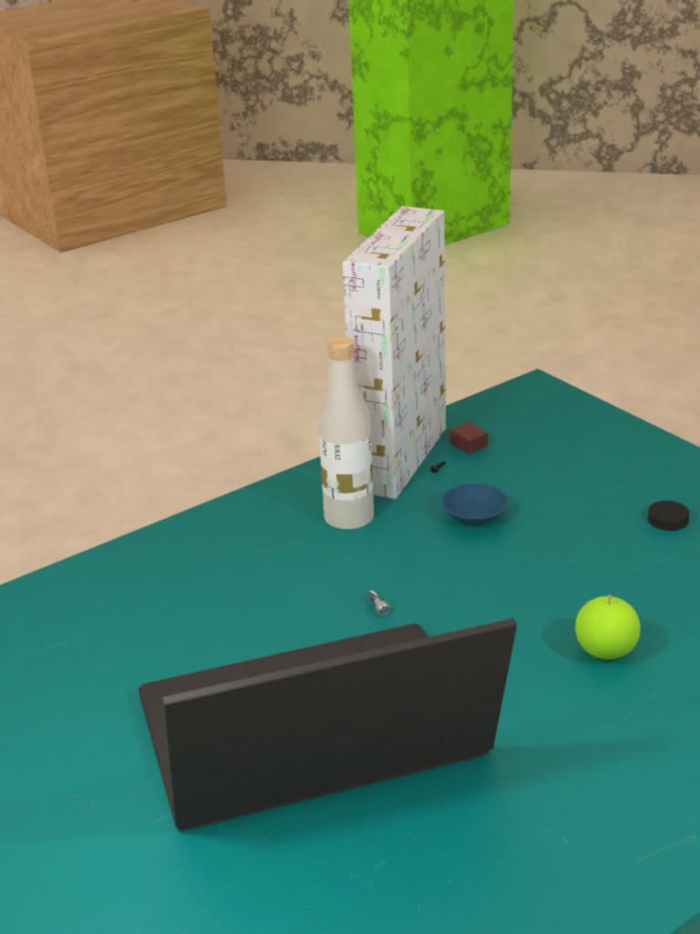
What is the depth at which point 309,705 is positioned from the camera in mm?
1155

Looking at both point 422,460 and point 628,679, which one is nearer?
point 628,679

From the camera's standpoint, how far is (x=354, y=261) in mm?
1562

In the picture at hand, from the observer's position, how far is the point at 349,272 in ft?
5.138

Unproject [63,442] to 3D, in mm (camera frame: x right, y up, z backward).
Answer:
(-674, 57, -3259)

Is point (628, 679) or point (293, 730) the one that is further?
point (628, 679)

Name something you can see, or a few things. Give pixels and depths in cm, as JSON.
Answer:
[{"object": "bowl", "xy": [475, 503], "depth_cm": 167.5}, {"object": "bolt", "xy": [379, 605], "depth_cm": 148.7}]

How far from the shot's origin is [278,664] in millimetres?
1410

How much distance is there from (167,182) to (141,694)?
3287 millimetres

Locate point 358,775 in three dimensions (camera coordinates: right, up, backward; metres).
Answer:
(0.008, -0.280, -1.256)

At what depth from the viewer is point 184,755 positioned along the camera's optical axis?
3.777ft

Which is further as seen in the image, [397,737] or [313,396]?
[313,396]

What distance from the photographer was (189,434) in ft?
10.722

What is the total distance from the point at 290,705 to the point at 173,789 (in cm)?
13.2

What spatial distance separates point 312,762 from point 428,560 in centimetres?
41.3

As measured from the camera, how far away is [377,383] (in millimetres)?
1625

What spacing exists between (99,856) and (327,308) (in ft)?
9.084

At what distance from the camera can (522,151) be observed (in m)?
4.786
